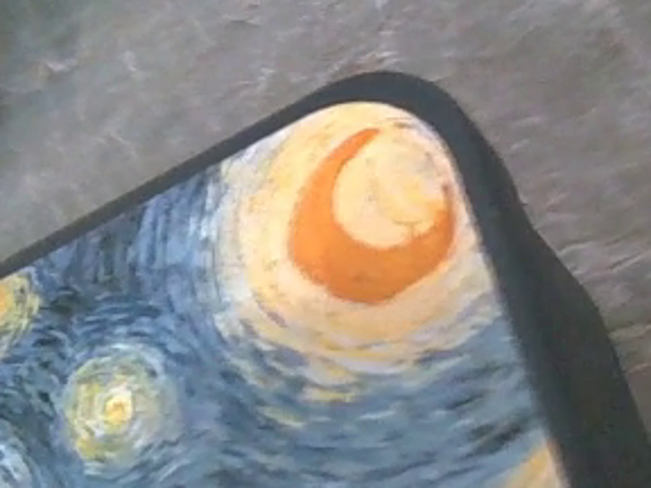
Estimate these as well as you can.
> how about point column 532, row 387, is it farther than 7.4 inches from the camera
No
> Depth estimate for point column 480, row 482, please. (Unit: inches) Answer in a sentence.
Seen from the camera, point column 480, row 482 lies at a depth of 3.2 inches.
> Estimate the camera's range to the starry painted lid at column 256, row 450. (Unit: inches) Answer in a sentence.
The camera sees the starry painted lid at column 256, row 450 at a depth of 3.7 inches.
> What is the depth value of point column 478, row 111? (Unit: inches) Answer in a sentence.
The distance between the lens and point column 478, row 111 is 7.1 inches.
> Is the camera closer to point column 229, row 19 than to point column 376, row 184?
No
> If I'm looking through this camera, how far away is point column 53, row 279? (Unit: inches) Answer in a sentence.
The camera depth at point column 53, row 279 is 4.5 inches.
> Find the real distance, not the image one, between the starry painted lid at column 256, row 450 and point column 480, row 482. (Unit: inches) Answer in a sentence.
In the real scene, the starry painted lid at column 256, row 450 and point column 480, row 482 are separated by 1.0 inches, point to point.
> Work out how far point column 376, row 184 is from point column 229, row 19. (Unit: inches) Answer in a sentence.
Taking depth into account, point column 376, row 184 and point column 229, row 19 are 5.4 inches apart.
